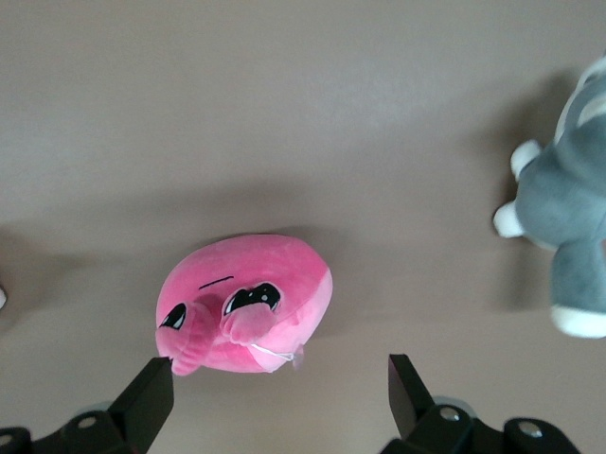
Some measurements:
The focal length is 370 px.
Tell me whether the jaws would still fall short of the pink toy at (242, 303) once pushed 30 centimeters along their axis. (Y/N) N.
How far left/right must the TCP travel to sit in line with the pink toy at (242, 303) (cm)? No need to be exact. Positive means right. -4
